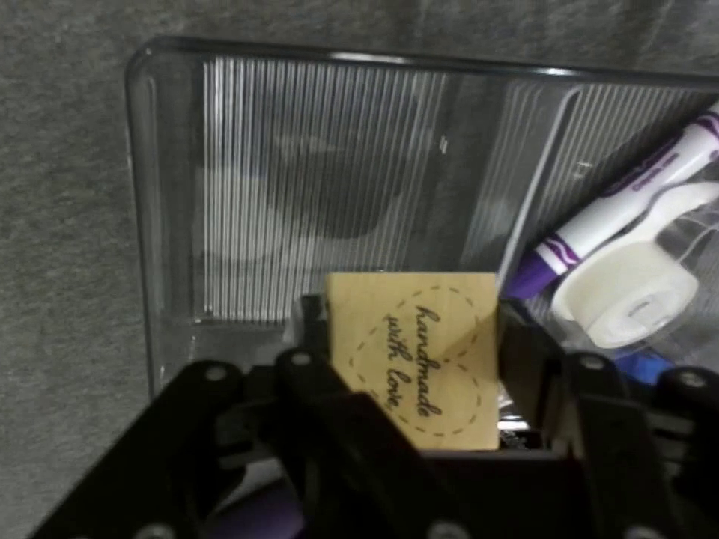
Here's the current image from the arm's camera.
[INFO] depth at the spot at (645, 209): 23.7 cm
[INFO] farther object (the spot at (49, 42) | the spot at (42, 403)): The spot at (42, 403)
[INFO] depth margin the marker near (652, 173) over the spot at (234, 194): 3.1 cm
